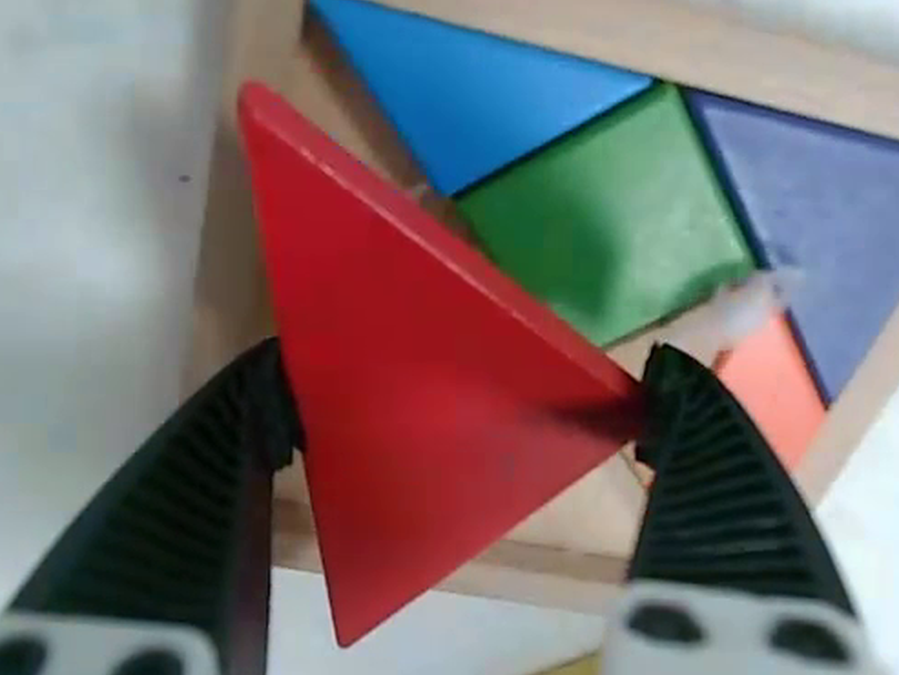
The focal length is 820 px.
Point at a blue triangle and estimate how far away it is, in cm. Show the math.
Pixel: (473, 99)
Edges: (439, 190), (481, 33)
Apparent span = sqrt((481 - 439)^2 + (190 - 33)^2) = 163 px
Actual span ≈ 2.3 cm
Distance from the camera = focal length * actual span / apparent span = 820 * 2.3 / 163 = 11.6 cm
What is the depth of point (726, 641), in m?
0.074
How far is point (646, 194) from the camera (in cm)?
12.5
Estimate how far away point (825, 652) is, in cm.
7.4
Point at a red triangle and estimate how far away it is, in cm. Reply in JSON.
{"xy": [445, 391], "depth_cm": 11.9}
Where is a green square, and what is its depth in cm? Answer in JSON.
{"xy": [615, 227], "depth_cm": 12.8}
